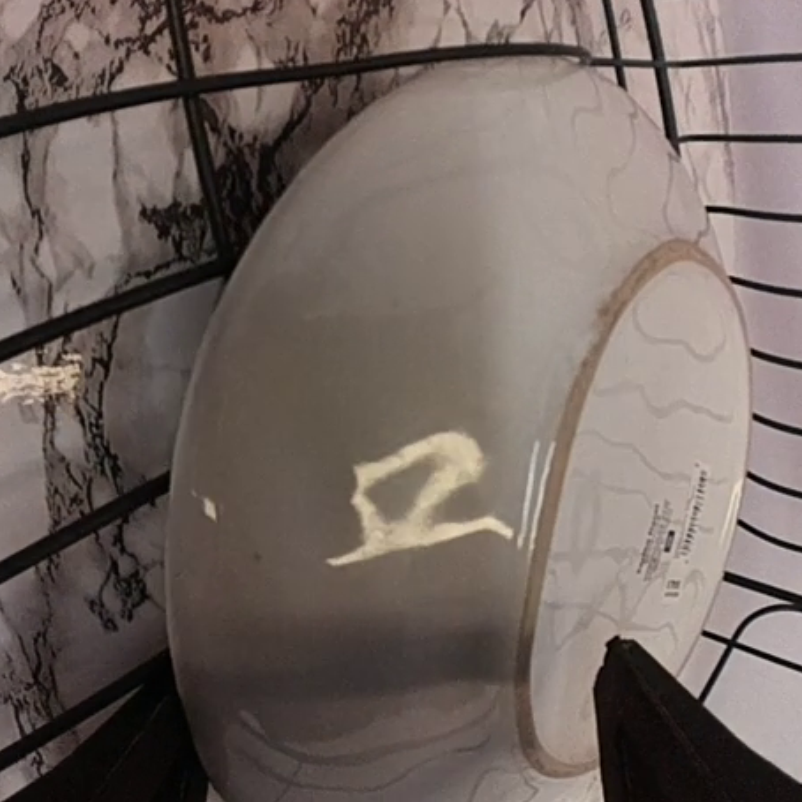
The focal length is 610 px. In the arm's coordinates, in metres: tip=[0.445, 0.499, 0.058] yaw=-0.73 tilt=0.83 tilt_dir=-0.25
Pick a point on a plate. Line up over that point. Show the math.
Plate: at (463, 451)
Where the gripper would land: (406, 681)
Offset right in the picture ≈ -0.003 m
Offset up in the picture ≈ 0.043 m
Picture right, in the arm's axes = (cos(yaw), sin(yaw)) = (cos(-0.73), sin(-0.73)) = (0.745, -0.667)
Picture up, in the arm's axes = (-sin(yaw), cos(yaw)) = (0.667, 0.745)
Move = offset right × picture right + offset up × picture up = -0.003 × (0.745, -0.667) + 0.043 × (0.667, 0.745) = (0.026, 0.034) m
Goal = tip + move = (0.445, 0.499) + (0.026, 0.034) = (0.471, 0.533) m
Distance to move = √(0.026² + 0.034²) = 0.043 m
Lined up before the move (within 0.02 m)? 0.043 ≥ 0.02, so no
